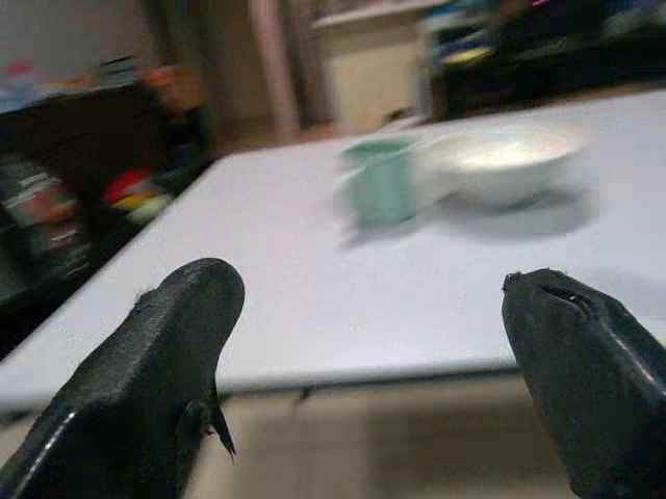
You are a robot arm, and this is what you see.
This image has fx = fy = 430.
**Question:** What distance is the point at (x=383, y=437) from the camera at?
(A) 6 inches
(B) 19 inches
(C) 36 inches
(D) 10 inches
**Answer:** (C) 36 inches

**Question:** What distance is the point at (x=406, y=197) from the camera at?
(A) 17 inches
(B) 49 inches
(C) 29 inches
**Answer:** (A) 17 inches

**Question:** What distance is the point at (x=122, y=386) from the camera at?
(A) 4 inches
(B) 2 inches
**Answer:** (B) 2 inches

